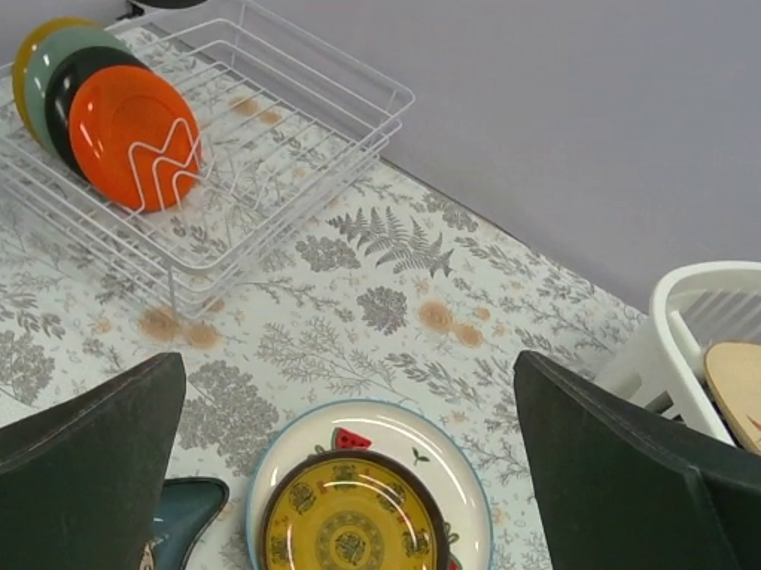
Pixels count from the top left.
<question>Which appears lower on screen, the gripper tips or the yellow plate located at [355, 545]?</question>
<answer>the yellow plate located at [355, 545]</answer>
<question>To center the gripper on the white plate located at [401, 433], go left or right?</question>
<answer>right</answer>
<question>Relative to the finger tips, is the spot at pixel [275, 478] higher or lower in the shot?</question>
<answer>lower</answer>
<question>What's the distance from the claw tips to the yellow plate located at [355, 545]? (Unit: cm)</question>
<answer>36.1 cm</answer>
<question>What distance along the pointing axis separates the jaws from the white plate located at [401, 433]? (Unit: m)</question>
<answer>0.159 m</answer>
